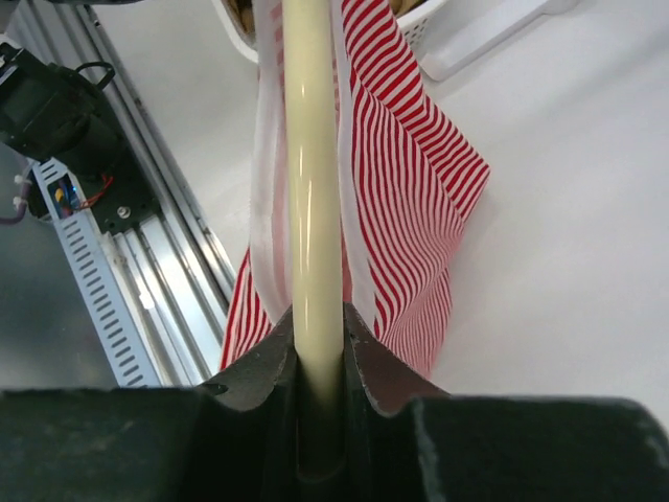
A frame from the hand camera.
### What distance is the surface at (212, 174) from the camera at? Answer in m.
about 0.458 m

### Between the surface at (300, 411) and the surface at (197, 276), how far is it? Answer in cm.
about 36.3 cm

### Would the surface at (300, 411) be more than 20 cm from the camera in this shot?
no

